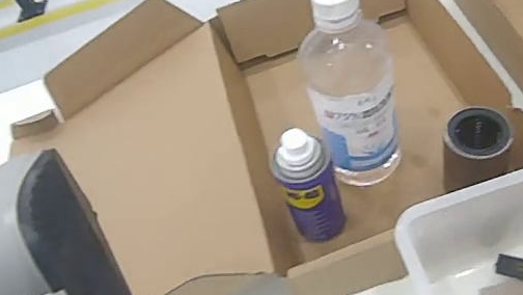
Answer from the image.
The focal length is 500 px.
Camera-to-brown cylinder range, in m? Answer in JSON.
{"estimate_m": 0.391}
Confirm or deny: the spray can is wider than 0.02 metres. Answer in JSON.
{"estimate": true}
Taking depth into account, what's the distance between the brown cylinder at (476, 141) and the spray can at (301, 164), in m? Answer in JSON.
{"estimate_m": 0.144}
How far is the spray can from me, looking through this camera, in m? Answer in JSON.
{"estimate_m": 0.346}
